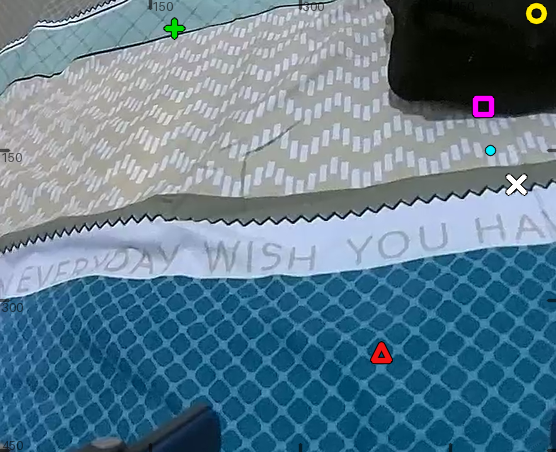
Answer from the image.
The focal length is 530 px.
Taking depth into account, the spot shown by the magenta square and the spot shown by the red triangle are 7.0 inches apart.
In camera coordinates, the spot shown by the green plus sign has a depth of 20.7 inches.
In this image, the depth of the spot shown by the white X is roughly 10.5 inches.
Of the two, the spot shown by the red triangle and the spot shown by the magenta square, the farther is the spot shown by the magenta square.
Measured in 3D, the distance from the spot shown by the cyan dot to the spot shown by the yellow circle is 3.5 inches.
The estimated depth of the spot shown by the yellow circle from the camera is 10.2 inches.
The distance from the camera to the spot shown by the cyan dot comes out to 11.3 inches.
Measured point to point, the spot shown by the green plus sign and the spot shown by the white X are 15.8 inches apart.
